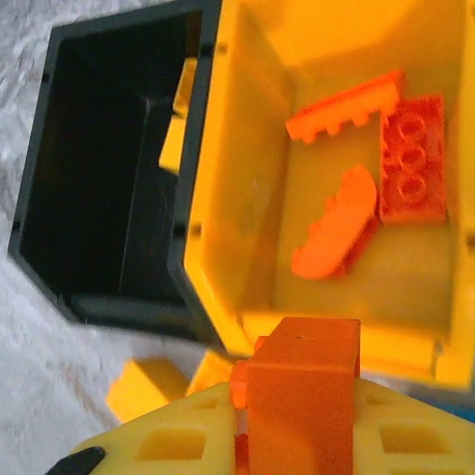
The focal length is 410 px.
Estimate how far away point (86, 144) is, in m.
0.259
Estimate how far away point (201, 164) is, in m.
0.184
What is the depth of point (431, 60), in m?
0.215
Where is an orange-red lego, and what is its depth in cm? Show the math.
Position in the image: (413, 196)
Endpoints: (412, 100), (412, 221)
Apparent span = 221 − 100 = 121 px
Real span ≈ 6.4 cm
Distance from the camera = focal length × real span ÷ apparent span = 410 × 6.4 ÷ 121 = 21.7 cm
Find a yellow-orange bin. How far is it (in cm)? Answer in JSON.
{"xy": [285, 54], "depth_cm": 22.7}
